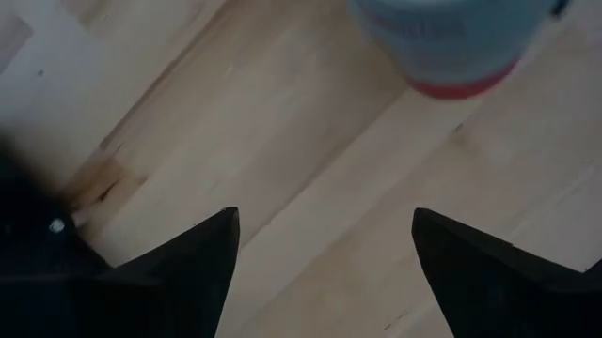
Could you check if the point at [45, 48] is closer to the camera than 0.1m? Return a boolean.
False

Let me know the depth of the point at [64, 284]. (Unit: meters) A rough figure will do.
~0.04m.

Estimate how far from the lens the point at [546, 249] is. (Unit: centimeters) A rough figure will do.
~23cm.

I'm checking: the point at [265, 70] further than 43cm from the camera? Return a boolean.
False

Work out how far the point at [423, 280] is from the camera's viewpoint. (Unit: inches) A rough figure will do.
~9in.

